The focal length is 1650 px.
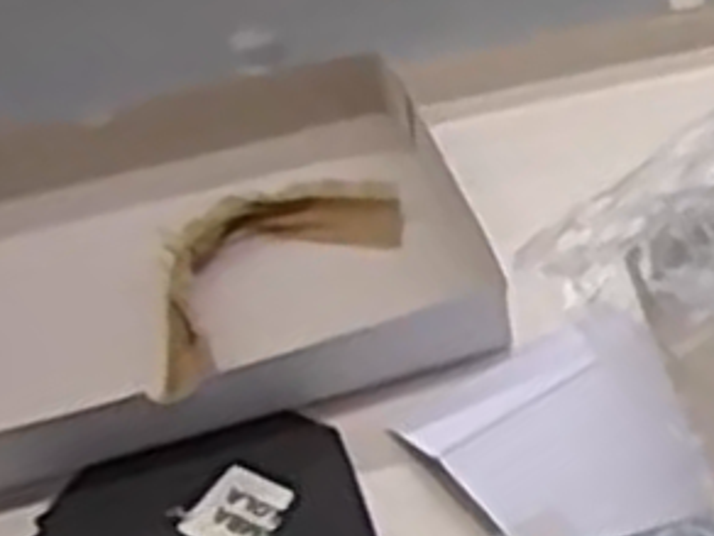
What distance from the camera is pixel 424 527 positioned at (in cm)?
61.7

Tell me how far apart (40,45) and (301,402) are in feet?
1.10

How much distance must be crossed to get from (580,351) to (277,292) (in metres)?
0.15

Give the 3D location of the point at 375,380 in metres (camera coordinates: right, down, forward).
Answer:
(0.008, 0.046, 0.684)

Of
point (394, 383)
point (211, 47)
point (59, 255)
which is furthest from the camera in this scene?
point (211, 47)

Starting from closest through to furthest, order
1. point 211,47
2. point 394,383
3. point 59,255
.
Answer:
point 394,383
point 59,255
point 211,47

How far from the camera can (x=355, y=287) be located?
2.417ft

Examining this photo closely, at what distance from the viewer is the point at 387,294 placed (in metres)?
0.73

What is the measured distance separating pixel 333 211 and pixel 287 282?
0.143ft

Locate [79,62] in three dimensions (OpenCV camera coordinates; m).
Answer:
(-0.150, -0.113, 0.932)

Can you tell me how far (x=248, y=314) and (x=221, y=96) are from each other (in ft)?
0.41

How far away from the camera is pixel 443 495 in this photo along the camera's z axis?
2.071 feet

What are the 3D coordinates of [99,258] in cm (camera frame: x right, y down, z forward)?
(-11.2, -0.5, 75.0)

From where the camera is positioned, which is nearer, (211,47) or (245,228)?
(245,228)

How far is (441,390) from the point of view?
2.244 ft

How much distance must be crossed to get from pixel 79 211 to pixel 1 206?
35 millimetres

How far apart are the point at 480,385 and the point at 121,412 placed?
14.1cm

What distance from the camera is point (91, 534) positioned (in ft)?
2.11

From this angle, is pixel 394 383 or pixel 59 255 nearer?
pixel 394 383

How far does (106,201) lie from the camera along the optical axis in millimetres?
788

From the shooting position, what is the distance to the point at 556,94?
32.68 inches

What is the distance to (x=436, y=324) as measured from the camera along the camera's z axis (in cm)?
67.5
